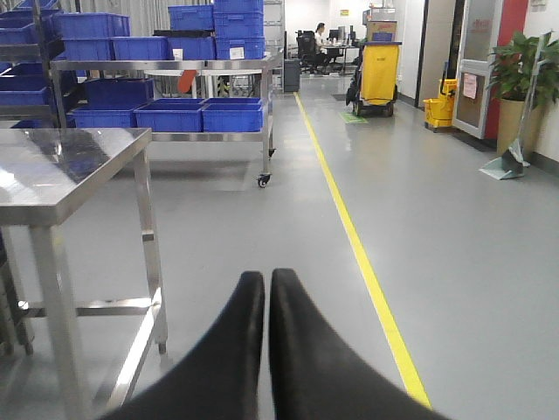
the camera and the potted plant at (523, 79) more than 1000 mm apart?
yep
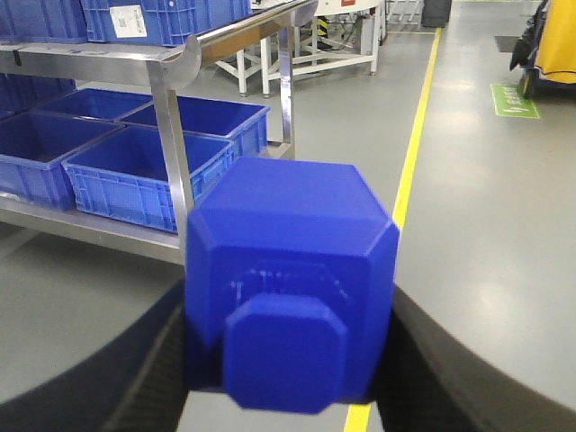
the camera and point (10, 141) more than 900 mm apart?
yep
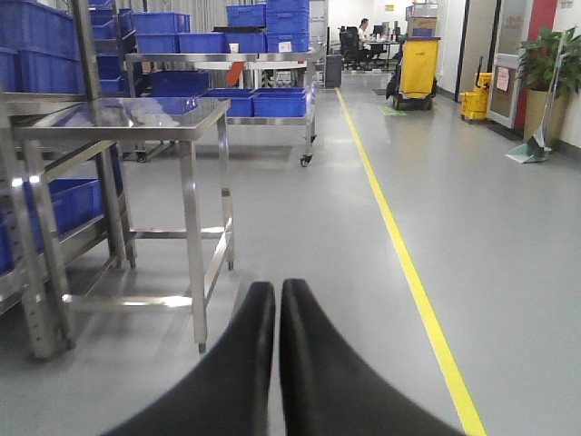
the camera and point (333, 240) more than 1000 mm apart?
yep
